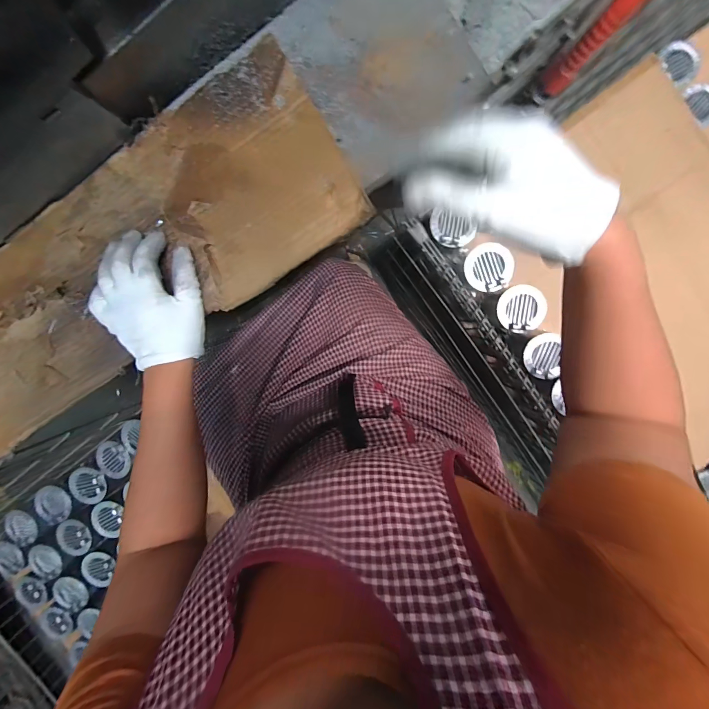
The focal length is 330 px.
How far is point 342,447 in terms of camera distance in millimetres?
394

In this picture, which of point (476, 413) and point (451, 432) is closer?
point (451, 432)

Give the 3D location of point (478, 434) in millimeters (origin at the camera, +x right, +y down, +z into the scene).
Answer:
(174, 113, 458)

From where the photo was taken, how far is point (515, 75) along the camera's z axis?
24.5 centimetres

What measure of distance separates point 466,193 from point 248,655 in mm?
316

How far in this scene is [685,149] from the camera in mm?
628

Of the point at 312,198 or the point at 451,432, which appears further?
the point at 451,432

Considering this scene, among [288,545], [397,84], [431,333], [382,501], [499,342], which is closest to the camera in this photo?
[288,545]

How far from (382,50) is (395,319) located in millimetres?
327

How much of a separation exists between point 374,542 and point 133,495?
0.904 ft

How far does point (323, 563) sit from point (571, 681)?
129 mm

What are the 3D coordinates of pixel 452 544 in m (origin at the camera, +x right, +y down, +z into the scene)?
(0.060, 0.115, 0.197)

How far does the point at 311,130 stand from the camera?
343 millimetres

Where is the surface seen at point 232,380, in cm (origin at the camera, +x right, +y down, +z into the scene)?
(-21.7, 4.6, 58.1)

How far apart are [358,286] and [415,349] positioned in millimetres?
147

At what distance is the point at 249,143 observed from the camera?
0.346 meters

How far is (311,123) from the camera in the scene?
342 millimetres

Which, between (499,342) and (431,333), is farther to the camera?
(431,333)

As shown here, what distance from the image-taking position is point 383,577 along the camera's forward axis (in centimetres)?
19.4

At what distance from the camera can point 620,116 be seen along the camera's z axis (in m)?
0.646

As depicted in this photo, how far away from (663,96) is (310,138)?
0.762 meters

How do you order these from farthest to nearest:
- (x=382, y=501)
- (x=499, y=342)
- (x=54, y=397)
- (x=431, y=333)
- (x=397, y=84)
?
(x=431, y=333) > (x=499, y=342) > (x=54, y=397) > (x=397, y=84) > (x=382, y=501)

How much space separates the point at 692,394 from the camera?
2.493 feet
